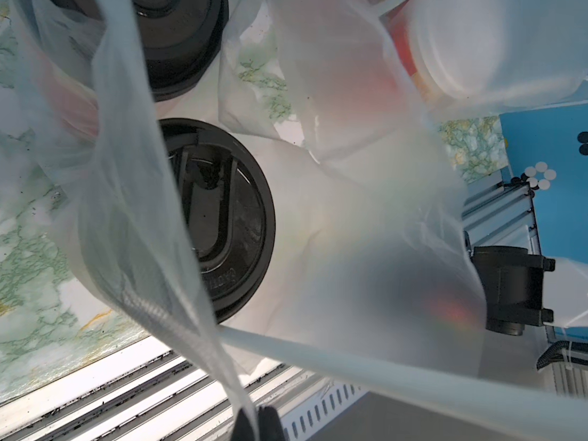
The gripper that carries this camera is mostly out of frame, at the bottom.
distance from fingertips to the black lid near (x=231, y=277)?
About 73 mm

